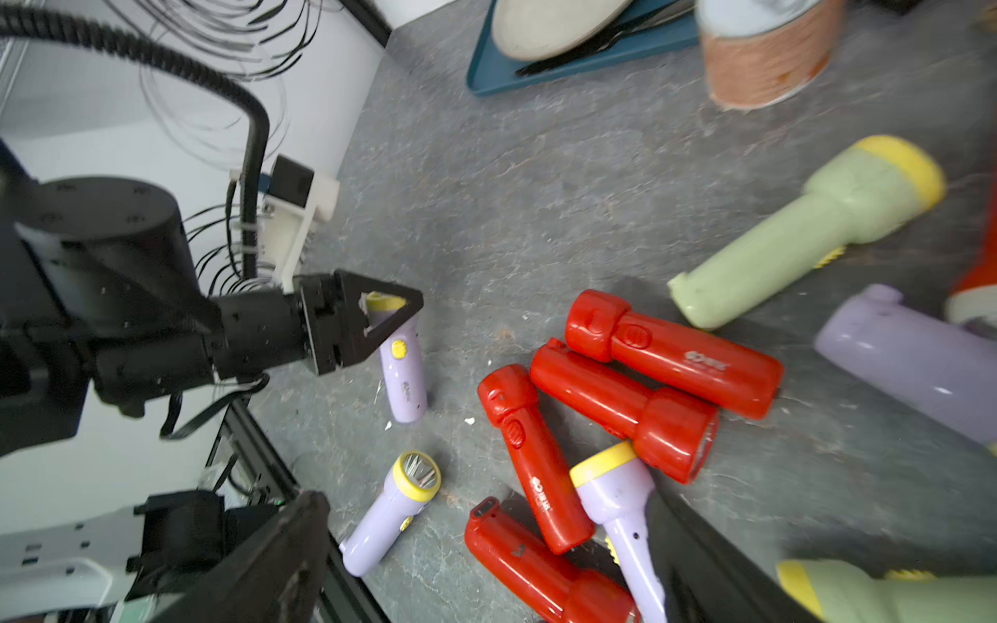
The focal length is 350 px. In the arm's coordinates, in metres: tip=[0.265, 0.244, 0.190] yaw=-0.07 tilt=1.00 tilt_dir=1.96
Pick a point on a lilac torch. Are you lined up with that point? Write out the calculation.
Lilac torch: pixel (400, 349)
Where the gripper would land, going straight down: (628, 486)
Offset right in the picture ≈ -0.180 m
Offset up in the picture ≈ 0.101 m
Picture right, in the arm's axes = (cos(yaw), sin(yaw)) = (cos(-0.07), sin(-0.07)) = (0.998, -0.070)
Picture up, in the arm's axes = (-sin(yaw), cos(yaw)) = (0.070, 0.998)
Move = offset right · picture right + offset up · picture up = -0.180 · (0.998, -0.070) + 0.101 · (0.070, 0.998) = (-0.173, 0.113) m
New position = tip + move = (0.265, 0.244) + (-0.173, 0.113) = (0.092, 0.357) m
Length of the move = √((-0.173)² + 0.113²) = 0.207 m
Lined up (within 0.02 m)? 0.207 ≥ 0.02, so no
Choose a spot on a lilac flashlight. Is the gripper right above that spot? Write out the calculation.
Lilac flashlight: pixel (413, 476)
Where the gripper would land, going straight down: (628, 486)
Offset right in the picture ≈ -0.188 m
Offset up in the picture ≈ 0.001 m
Picture right, in the arm's axes = (cos(yaw), sin(yaw)) = (cos(-0.07), sin(-0.07)) = (0.998, -0.070)
Picture up, in the arm's axes = (-sin(yaw), cos(yaw)) = (0.070, 0.998)
Move = offset right · picture right + offset up · picture up = -0.188 · (0.998, -0.070) + 0.001 · (0.070, 0.998) = (-0.188, 0.014) m
New position = tip + move = (0.265, 0.244) + (-0.188, 0.014) = (0.077, 0.258) m
Length of the move = √((-0.188)² + 0.014²) = 0.189 m
Lined up (within 0.02 m)? 0.189 ≥ 0.02, so no
